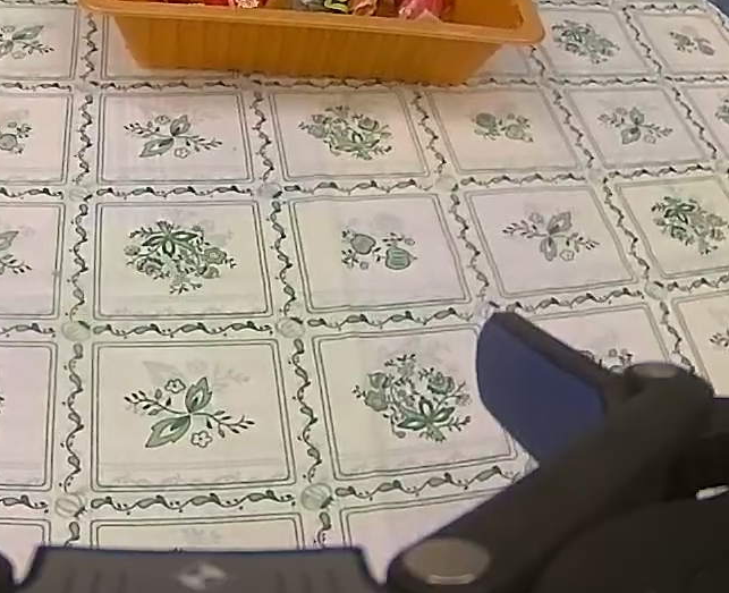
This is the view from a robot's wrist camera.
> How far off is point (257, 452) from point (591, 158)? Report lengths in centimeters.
Roughly 27.9 centimeters.
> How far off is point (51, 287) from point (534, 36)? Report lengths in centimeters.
Roughly 30.0 centimeters.
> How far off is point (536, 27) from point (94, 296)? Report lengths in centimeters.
Roughly 29.2 centimeters.
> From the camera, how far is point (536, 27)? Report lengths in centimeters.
That's 47.4 centimeters.
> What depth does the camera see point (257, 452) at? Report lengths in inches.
About 14.0 inches.
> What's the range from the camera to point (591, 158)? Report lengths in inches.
It's about 19.9 inches away.
